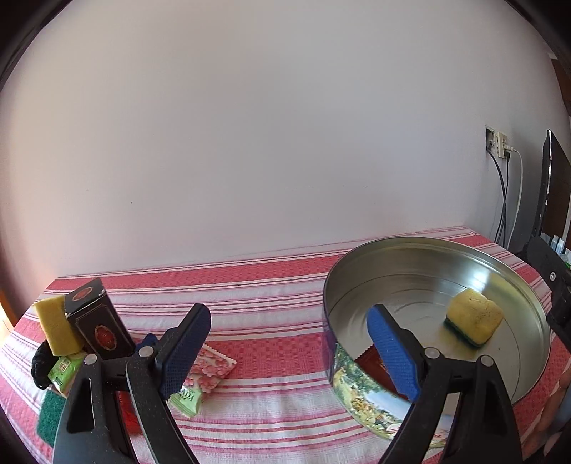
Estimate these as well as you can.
Q: Distance of the pink packet near <203, 375> relative to the spot at <252, 317> (inches)? Don't guess: give 'can't see it' if it isn't shown.
A: 4.0 in
Q: Compared with the spot at <289, 216>, is the tabletop near <271, 296> closer to the camera? Return a boolean. Don't guess: give 'can't see it' if it isn't shown.
A: true
